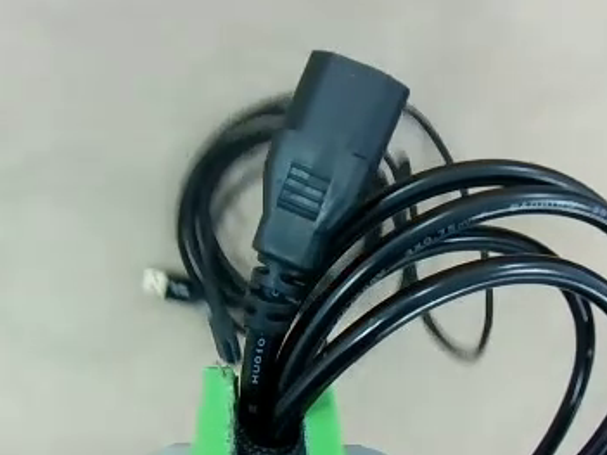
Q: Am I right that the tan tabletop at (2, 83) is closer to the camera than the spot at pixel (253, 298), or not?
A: no
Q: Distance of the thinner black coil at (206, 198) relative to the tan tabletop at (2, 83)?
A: About 5.1 in apart.
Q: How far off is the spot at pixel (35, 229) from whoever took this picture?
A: It's roughly 13.3 in from the lens.
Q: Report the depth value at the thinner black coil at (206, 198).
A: Around 13.0 in.
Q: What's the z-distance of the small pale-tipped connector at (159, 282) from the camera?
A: 13.6 in from the camera.
